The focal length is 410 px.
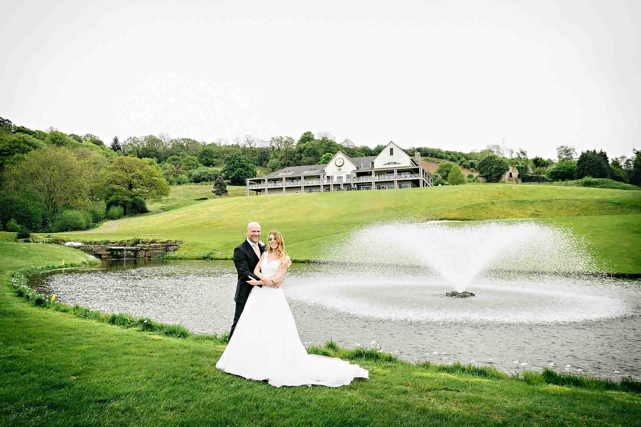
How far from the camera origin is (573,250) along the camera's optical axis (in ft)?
106

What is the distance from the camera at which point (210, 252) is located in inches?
1666

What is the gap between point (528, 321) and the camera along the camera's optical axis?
14656 mm

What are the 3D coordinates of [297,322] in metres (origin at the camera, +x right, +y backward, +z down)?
(-0.83, -14.59, 3.91)

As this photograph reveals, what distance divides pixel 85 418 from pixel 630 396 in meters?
9.34

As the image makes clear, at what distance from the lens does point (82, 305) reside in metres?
17.7

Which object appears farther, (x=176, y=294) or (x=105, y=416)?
(x=176, y=294)

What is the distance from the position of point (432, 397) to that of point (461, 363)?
3.54m

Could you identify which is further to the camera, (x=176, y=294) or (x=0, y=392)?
(x=176, y=294)

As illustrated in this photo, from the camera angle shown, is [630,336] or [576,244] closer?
[630,336]

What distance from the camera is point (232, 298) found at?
773 inches

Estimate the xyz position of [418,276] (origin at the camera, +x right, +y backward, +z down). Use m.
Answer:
(6.55, -27.17, 4.20)

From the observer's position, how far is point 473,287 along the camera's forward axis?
22.7 metres

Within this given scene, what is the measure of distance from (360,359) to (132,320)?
808cm

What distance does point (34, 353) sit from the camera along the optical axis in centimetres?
889

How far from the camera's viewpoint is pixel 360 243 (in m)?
42.8

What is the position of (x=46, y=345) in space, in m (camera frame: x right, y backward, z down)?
(-6.47, -9.59, 3.11)

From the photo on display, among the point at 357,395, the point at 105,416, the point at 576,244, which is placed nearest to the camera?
the point at 105,416

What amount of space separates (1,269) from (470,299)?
28.8m

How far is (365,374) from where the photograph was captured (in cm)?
828

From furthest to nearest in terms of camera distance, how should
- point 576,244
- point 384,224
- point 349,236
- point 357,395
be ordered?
point 384,224, point 349,236, point 576,244, point 357,395

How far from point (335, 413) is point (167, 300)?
14.9 meters

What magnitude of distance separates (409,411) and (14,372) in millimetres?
7302
